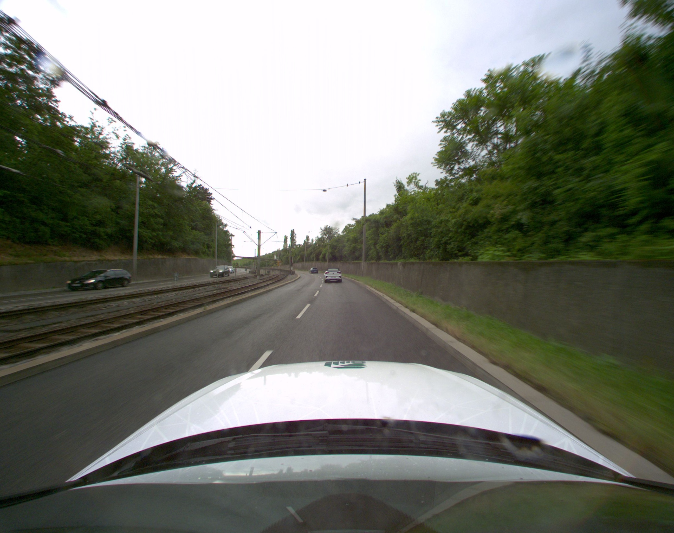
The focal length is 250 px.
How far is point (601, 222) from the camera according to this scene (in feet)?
16.0

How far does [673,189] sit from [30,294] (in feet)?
90.0

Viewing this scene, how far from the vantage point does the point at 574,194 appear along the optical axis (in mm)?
5290

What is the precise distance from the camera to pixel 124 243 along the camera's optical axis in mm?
29662

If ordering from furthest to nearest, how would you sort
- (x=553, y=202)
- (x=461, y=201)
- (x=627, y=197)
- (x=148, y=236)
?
(x=148, y=236)
(x=461, y=201)
(x=553, y=202)
(x=627, y=197)

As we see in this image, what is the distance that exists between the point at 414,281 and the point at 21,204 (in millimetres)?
27922

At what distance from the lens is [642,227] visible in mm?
4556

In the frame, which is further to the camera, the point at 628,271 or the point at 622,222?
the point at 622,222

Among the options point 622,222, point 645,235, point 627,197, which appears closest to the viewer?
point 627,197

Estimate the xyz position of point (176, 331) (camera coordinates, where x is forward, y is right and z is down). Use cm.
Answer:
(619, -406, 160)

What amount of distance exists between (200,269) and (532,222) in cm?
5078

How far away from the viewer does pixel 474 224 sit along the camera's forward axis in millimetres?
9477

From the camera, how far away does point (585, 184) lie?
193 inches

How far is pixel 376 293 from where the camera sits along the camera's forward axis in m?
13.1

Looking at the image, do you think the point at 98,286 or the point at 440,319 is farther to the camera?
the point at 98,286

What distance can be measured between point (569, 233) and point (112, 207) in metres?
35.1

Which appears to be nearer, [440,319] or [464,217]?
[440,319]

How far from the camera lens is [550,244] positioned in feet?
19.0

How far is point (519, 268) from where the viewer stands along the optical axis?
4.98 m

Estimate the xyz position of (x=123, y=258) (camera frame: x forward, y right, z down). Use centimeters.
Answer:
(2605, -2255, -63)

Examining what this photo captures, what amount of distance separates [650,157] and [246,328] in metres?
8.03

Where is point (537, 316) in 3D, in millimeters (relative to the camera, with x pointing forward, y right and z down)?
(4416, 3434, 887)

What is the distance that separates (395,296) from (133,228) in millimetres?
32151
